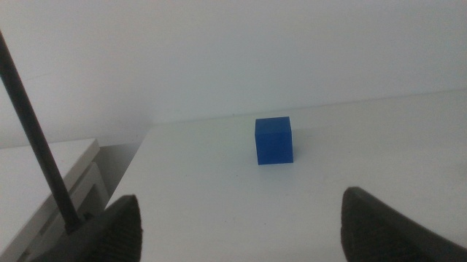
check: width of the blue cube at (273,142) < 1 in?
No
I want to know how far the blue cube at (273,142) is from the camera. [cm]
45.7 cm
